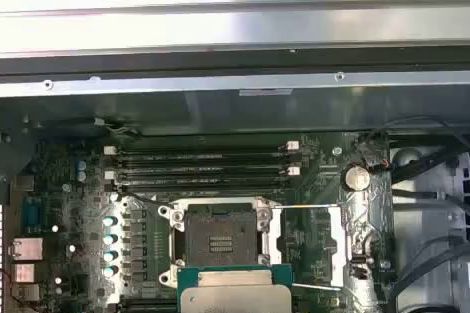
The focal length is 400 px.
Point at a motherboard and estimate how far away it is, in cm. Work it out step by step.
Position in the image: (117, 213)
Edge pixels: (12, 253), (392, 251)
Span in the image = sqrt((392 - 12)**2 + (253 - 251)**2) = 380 px
True span ~ 30.1 cm
Depth = focal length * true span / span in the image = 400 * 30.1 / 380 = 31.7 cm
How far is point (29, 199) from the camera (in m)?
0.328
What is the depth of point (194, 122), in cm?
30.2
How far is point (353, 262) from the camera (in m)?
0.312
